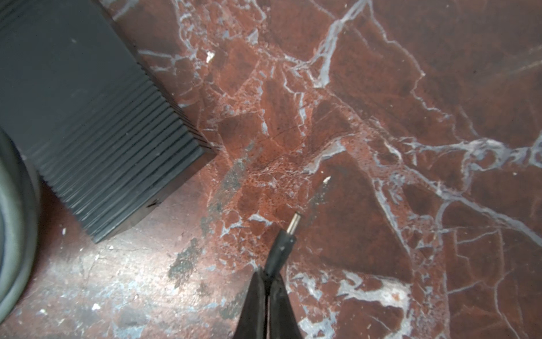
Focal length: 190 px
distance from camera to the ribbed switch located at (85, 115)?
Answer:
0.088 metres.
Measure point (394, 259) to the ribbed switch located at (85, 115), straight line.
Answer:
0.194 metres.
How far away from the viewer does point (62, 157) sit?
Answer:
0.087 metres.
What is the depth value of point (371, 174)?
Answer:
0.130 metres.
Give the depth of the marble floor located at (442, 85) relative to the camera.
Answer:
0.134 metres.
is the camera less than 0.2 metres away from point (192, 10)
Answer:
Yes.
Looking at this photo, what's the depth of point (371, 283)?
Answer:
0.132 metres.
